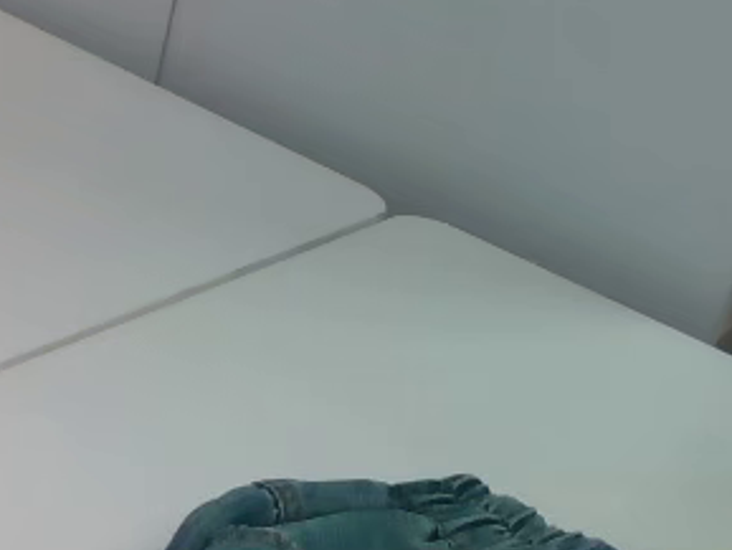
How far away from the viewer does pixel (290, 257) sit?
0.80 metres
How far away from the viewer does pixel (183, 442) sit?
0.60 metres
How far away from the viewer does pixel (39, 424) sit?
0.58 metres
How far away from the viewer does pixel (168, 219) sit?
0.80 metres
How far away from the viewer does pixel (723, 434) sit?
0.75 metres
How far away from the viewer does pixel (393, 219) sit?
0.90 metres
